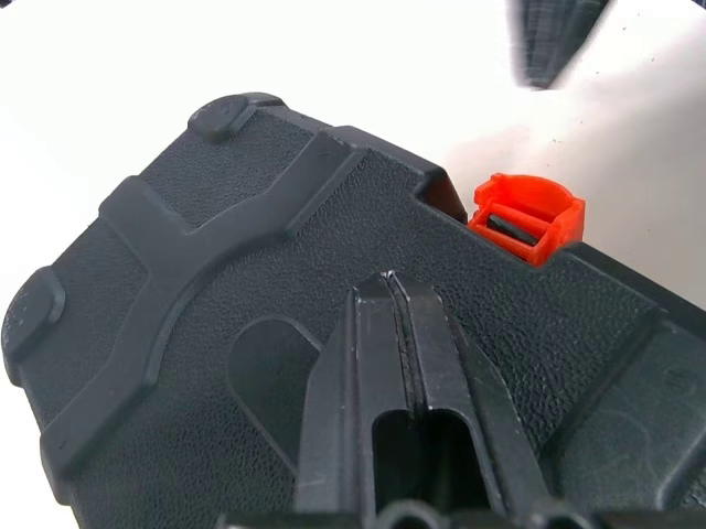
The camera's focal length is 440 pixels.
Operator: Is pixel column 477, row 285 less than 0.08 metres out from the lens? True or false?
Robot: false
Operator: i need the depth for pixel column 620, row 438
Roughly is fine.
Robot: 8 centimetres
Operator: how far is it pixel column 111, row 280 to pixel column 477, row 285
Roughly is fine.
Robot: 12 centimetres
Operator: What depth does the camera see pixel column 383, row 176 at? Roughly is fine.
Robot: 12 centimetres
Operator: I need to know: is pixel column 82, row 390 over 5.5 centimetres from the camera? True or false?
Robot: true
